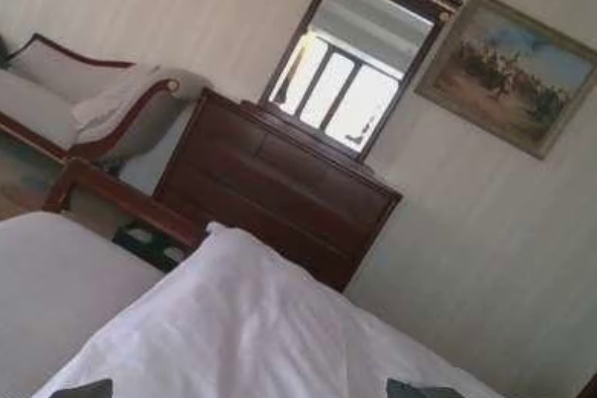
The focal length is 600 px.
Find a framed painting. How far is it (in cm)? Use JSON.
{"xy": [507, 72], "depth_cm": 330.7}
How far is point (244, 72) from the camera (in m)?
3.56
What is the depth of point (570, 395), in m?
3.58
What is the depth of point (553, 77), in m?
3.27
